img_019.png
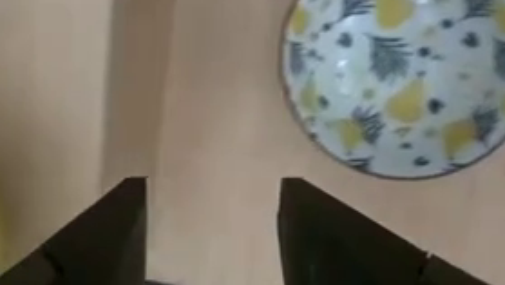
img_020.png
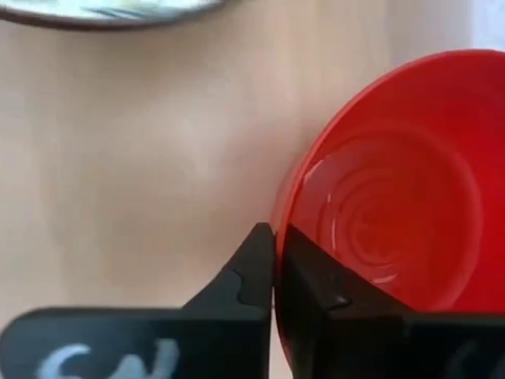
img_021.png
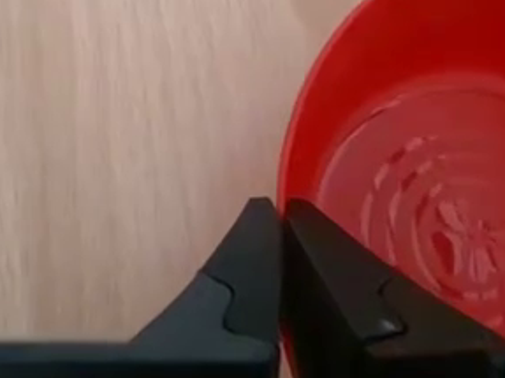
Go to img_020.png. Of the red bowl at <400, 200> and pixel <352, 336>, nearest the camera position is pixel <352, 336>.
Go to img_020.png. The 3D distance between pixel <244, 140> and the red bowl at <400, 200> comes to 73 mm.
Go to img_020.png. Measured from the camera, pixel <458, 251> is 157 mm away.
